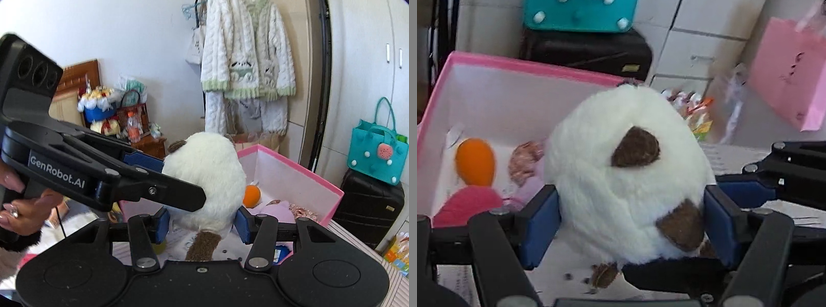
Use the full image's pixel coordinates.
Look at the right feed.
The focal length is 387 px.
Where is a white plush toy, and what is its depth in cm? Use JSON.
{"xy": [626, 179], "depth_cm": 13.4}
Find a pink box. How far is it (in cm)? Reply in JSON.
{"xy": [481, 62], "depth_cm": 34.3}
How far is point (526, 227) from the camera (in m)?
0.107
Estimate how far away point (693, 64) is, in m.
1.408
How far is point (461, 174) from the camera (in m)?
0.337
